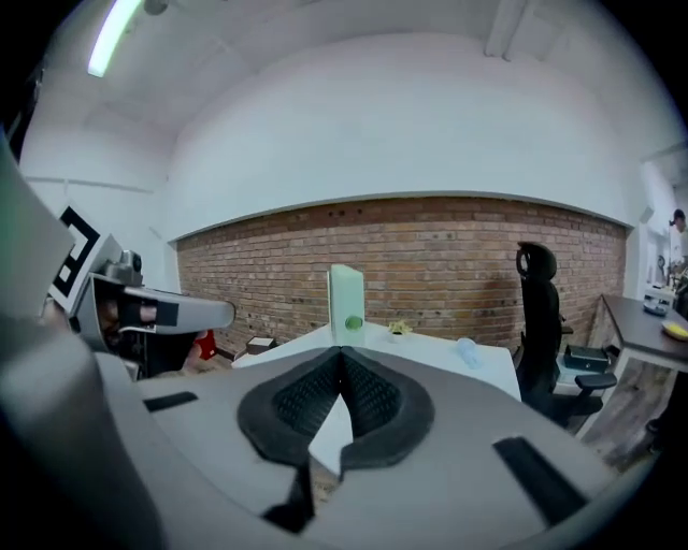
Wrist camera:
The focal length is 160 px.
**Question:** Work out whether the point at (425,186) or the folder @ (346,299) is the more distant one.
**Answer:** point at (425,186)

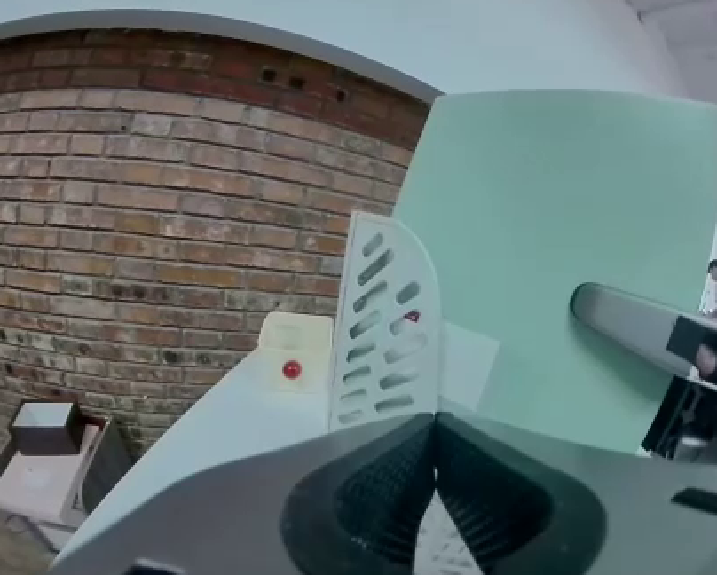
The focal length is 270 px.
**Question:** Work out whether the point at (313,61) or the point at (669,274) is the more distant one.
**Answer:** point at (313,61)

